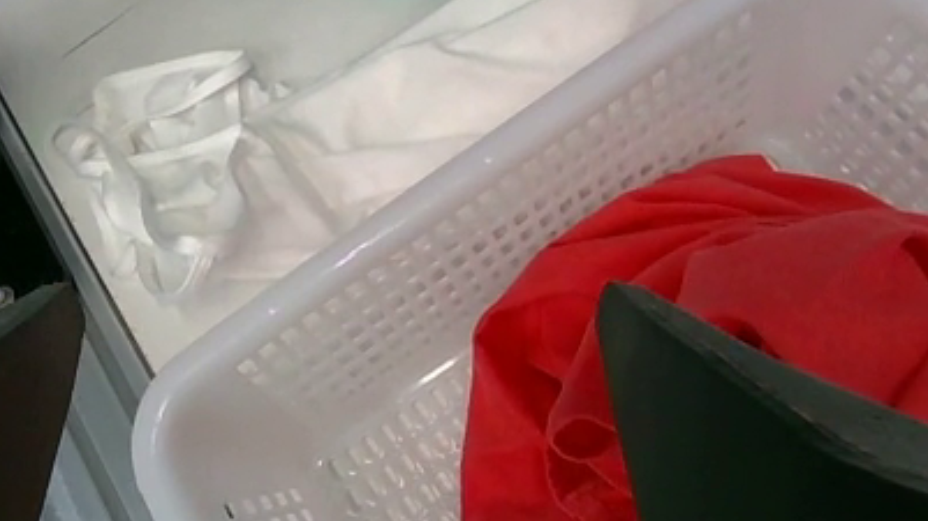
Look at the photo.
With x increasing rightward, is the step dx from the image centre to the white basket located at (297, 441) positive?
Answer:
no
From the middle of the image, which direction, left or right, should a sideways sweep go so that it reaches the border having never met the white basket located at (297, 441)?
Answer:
right
